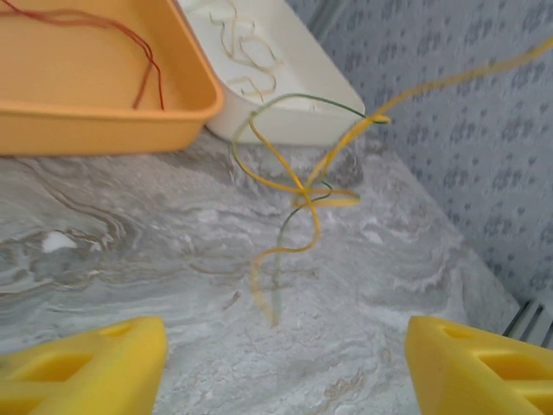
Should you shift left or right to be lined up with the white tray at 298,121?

Right

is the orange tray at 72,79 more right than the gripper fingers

Nope

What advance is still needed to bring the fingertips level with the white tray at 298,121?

About 37.1 centimetres

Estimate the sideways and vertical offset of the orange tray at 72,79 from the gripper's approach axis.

22.8 centimetres to the left; 4.1 centimetres up

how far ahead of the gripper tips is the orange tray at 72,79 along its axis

About 31.1 centimetres

